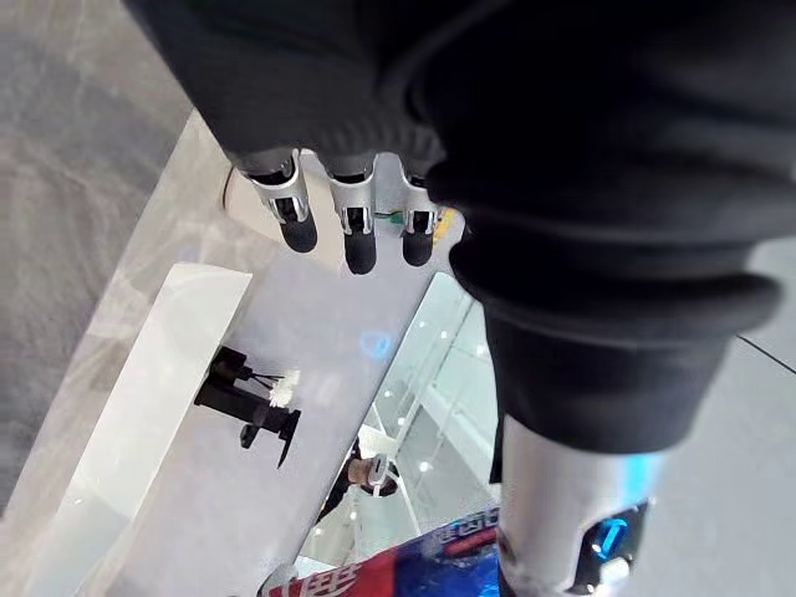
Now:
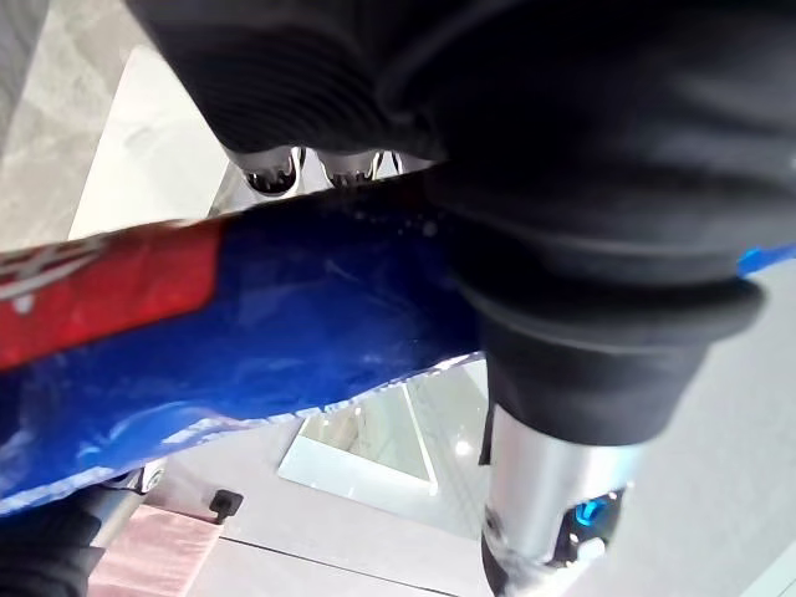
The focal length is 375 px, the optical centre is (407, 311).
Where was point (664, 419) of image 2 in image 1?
on the gripper
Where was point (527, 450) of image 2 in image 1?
on the gripper
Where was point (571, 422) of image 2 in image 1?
on the gripper
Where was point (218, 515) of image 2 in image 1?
out of view
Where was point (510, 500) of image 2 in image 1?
on the gripper
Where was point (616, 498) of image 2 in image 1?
on the gripper
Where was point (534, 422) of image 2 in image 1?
on the gripper
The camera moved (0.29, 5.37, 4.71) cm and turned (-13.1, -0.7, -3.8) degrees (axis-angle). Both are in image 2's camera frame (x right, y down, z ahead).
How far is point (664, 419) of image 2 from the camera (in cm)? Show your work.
In image 1: it moves with the camera, so can't triangulate
Depth ≈ 7.2 cm
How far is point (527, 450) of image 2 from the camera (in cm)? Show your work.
In image 1: it moves with the camera, so can't triangulate
Depth ≈ 7.4 cm
